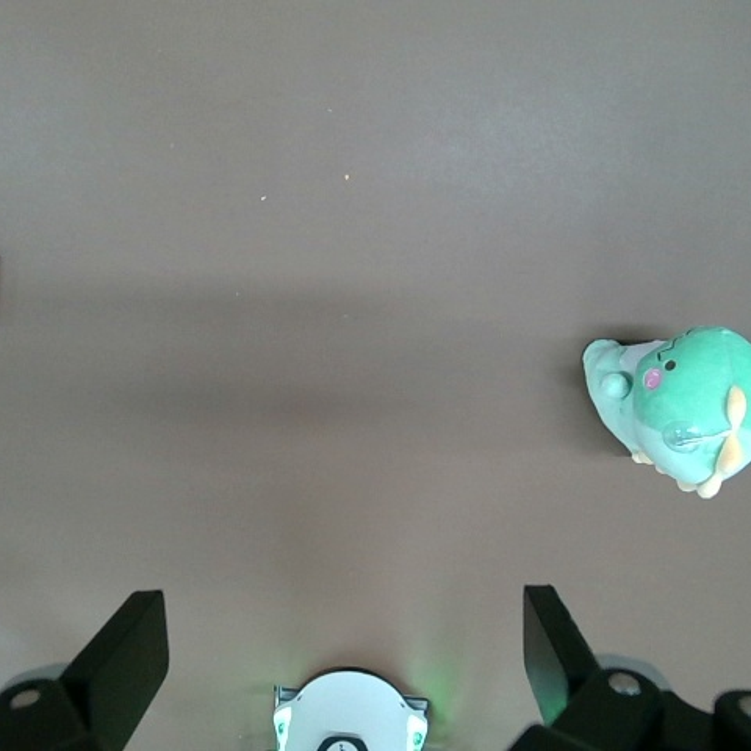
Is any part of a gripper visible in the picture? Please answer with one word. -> Yes
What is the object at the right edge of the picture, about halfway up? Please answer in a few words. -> A green plush dinosaur
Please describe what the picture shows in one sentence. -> The picture shows a green plush toy lying on a plain greyish surface, with black gripper fingers and a rounded white device along the bottom edge.
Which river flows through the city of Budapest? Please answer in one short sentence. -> The Danube flows through Budapest.
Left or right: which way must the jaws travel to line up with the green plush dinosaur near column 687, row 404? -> Right
